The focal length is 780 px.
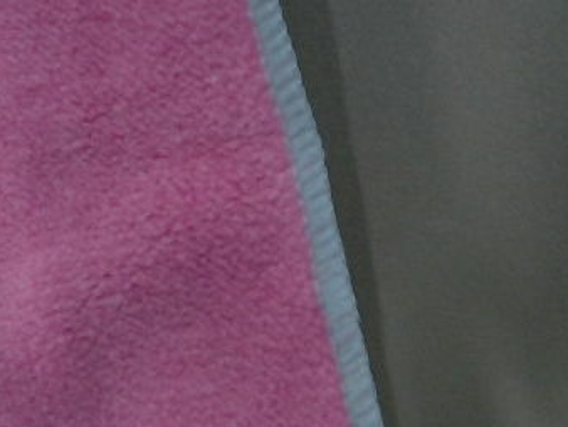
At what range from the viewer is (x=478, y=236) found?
141 millimetres

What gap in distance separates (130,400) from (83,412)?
0.012 m

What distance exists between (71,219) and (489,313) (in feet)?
0.279

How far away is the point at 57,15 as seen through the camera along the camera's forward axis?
0.158m

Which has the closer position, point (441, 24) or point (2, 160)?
point (441, 24)

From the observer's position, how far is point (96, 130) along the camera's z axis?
15.7 cm

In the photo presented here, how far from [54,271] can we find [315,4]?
7.6cm

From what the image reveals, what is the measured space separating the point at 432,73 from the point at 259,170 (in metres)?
0.036

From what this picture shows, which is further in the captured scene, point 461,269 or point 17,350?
point 17,350

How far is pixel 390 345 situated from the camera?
0.483ft

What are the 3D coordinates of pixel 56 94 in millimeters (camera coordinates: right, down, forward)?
(-47, -25, 159)

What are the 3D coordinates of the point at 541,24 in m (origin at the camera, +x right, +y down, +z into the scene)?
(0.044, -0.032, 0.135)

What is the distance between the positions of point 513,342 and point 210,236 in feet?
0.194

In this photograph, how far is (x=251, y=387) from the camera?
0.496 ft

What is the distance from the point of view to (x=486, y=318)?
14.2 centimetres

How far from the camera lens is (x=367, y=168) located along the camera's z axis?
146mm

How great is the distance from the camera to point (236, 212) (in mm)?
149

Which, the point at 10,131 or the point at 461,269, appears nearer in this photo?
the point at 461,269

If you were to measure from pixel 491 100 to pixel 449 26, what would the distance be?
0.015 metres

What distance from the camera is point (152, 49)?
0.153 m

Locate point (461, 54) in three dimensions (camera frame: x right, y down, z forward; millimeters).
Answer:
(31, -28, 140)
